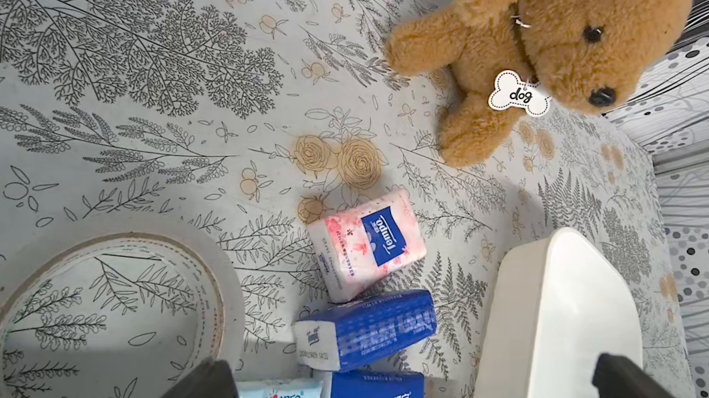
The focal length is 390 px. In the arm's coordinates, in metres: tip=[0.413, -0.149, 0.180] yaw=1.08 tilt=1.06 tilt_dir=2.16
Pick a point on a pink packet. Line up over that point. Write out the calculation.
Pink packet: at (366, 241)
Going straight down, the gripper lands at: (234, 355)
Offset right in the picture ≈ 0.080 m
Offset up in the picture ≈ 0.062 m
Picture right, in the arm's axes = (cos(yaw), sin(yaw)) = (cos(1.08), sin(1.08)) = (0.471, 0.882)
Picture up, in the arm's axes = (-sin(yaw), cos(yaw)) = (-0.882, 0.471)
Move = offset right × picture right + offset up × picture up = 0.080 × (0.471, 0.882) + 0.062 × (-0.882, 0.471) = (-0.017, 0.100) m
Target = tip + move = (0.413, -0.149) + (-0.017, 0.100) = (0.396, -0.049) m
Distance to move = √((-0.017)² + 0.100²) = 0.101 m
Already lined up (within 0.02 m)? 0.101 ≥ 0.02, so no
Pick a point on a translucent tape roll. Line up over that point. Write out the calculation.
Translucent tape roll: at (84, 328)
Going straight down, the gripper lands at: (234, 355)
Offset right in the picture ≈ -0.057 m
Offset up in the picture ≈ 0.011 m
Picture right, in the arm's axes = (cos(yaw), sin(yaw)) = (cos(1.08), sin(1.08)) = (0.471, 0.882)
Picture up, in the arm's axes = (-sin(yaw), cos(yaw)) = (-0.882, 0.471)
Move = offset right × picture right + offset up × picture up = -0.057 × (0.471, 0.882) + 0.011 × (-0.882, 0.471) = (-0.037, -0.045) m
Target = tip + move = (0.413, -0.149) + (-0.037, -0.045) = (0.376, -0.194) m
Distance to move = √((-0.037)² + (-0.045)²) = 0.058 m
Already lined up (within 0.02 m)? 0.058 ≥ 0.02, so no
